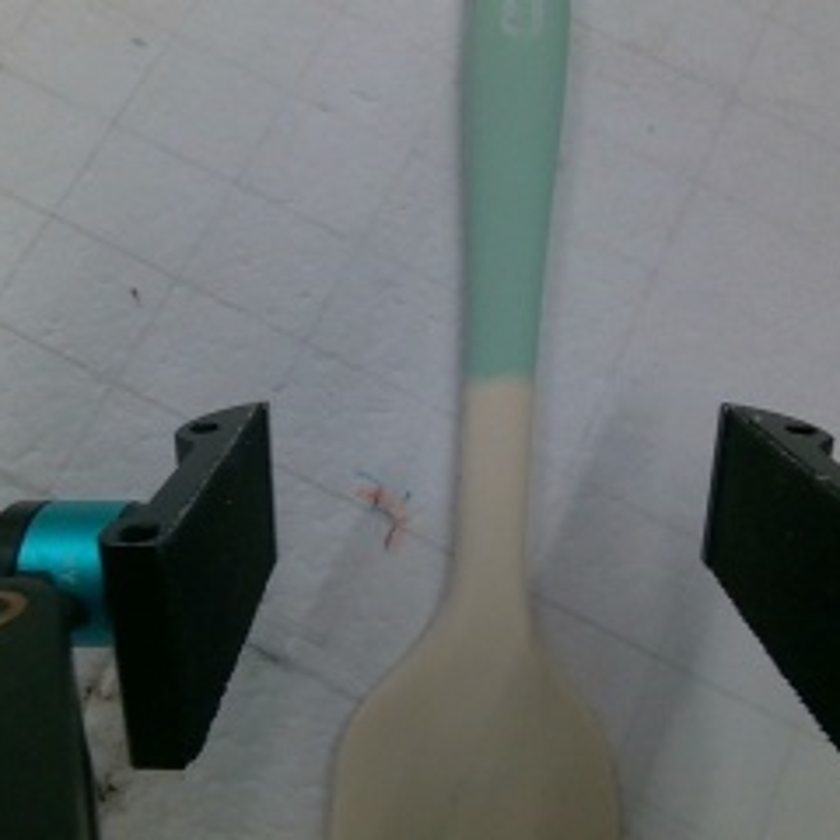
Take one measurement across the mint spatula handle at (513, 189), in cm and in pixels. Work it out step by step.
Real size: about 1.5 cm
Endpoints: (467, 187), (551, 192)
Apparent size = sqrt((551 - 467)^2 + (192 - 187)^2) = 84 px
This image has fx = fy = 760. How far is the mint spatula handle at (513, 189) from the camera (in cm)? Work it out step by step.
Depth = focal length * real size / apparent size = 760 * 1.5 / 84 = 13.6 cm
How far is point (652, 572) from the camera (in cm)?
12.0
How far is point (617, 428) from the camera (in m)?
0.125
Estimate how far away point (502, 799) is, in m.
0.110
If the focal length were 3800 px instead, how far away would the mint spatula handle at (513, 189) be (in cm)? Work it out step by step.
Depth = focal length * real size / apparent size = 3800 * 1.5 / 84 = 67.9 cm
